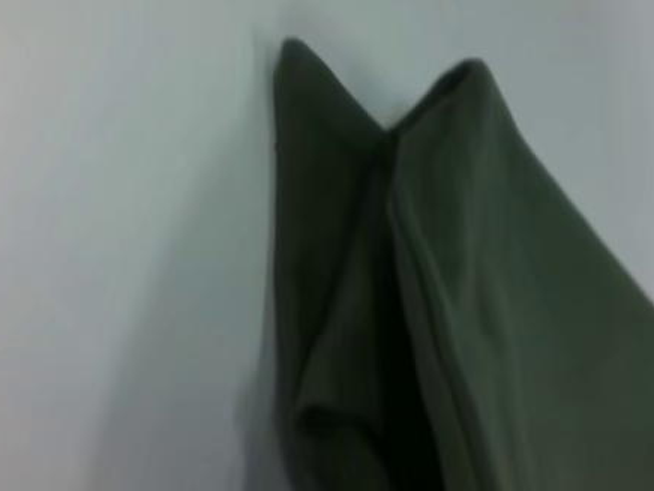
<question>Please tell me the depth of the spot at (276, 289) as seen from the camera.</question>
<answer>260 mm</answer>
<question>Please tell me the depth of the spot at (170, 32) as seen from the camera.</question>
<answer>267 mm</answer>
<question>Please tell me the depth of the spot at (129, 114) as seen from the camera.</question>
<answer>238 mm</answer>
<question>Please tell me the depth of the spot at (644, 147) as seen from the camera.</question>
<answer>627 mm</answer>
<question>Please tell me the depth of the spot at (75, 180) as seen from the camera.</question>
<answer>215 mm</answer>
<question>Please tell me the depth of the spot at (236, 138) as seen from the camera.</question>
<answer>271 mm</answer>
